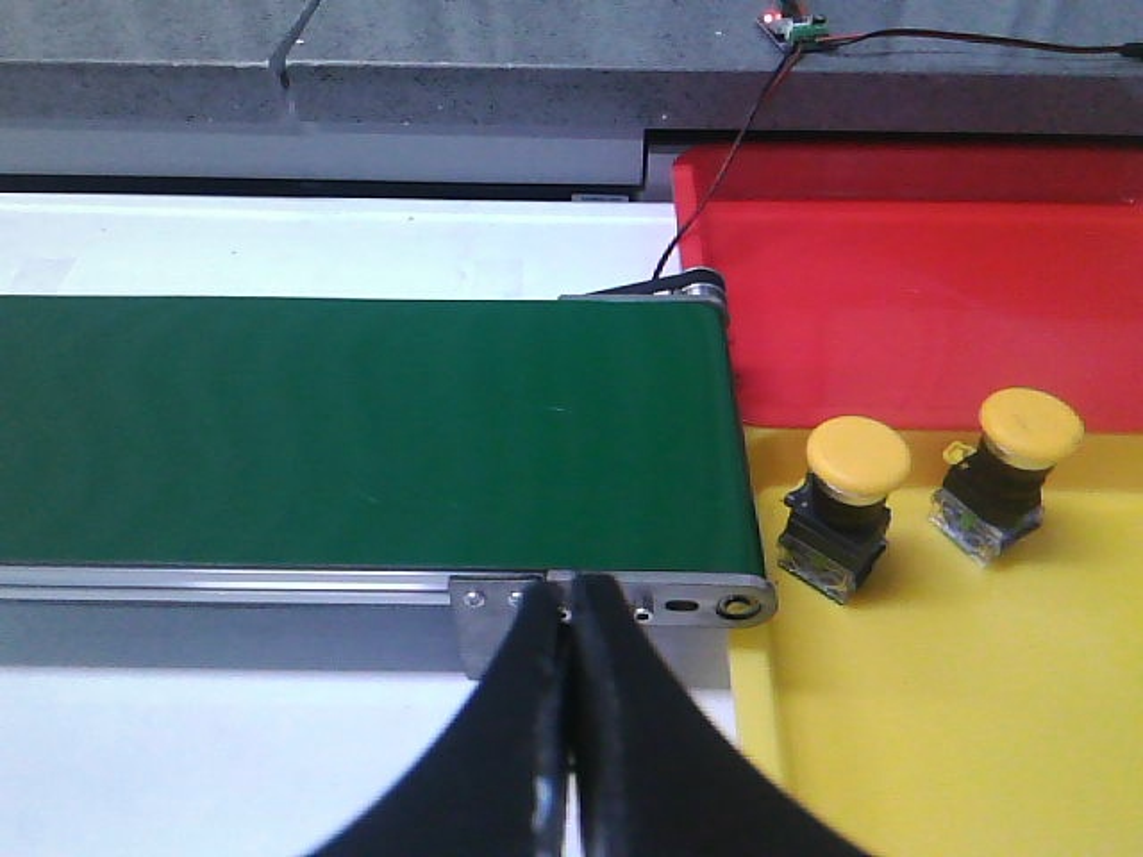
Q: What's the actual width across the yellow button @ 854,454?
A: about 1.4 in
Q: dist the yellow button @ 854,454 to the red plastic tray @ 906,277?
A: about 9.6 in
Q: How far is the red plastic tray @ 906,277 from where the picture was taken?
A: about 21.0 in
Q: Compute the depth of the yellow plastic tray @ 954,713 in camera coordinates.
A: about 13.4 in
